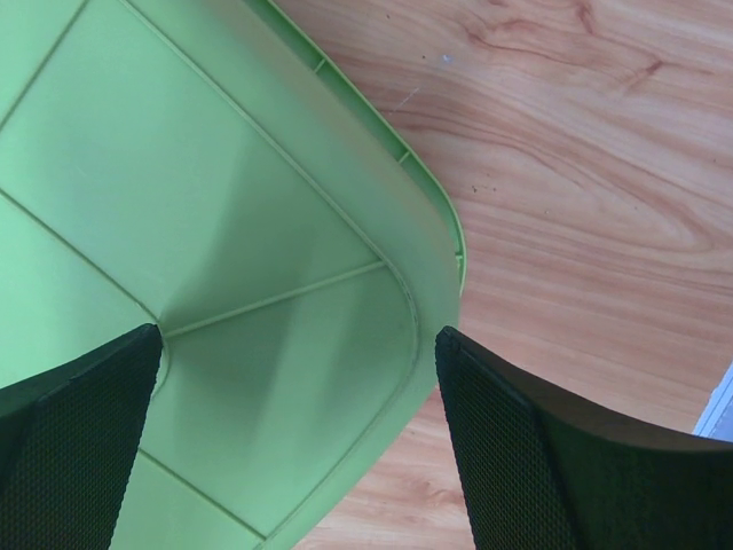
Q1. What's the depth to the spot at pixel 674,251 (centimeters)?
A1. 24.4 centimeters

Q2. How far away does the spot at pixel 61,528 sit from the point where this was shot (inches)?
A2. 3.4 inches

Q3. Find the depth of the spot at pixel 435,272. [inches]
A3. 5.8 inches

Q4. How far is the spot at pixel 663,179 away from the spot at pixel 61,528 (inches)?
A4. 10.1 inches

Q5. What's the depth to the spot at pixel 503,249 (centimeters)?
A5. 23.5 centimeters

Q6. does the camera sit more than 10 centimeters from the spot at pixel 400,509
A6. yes

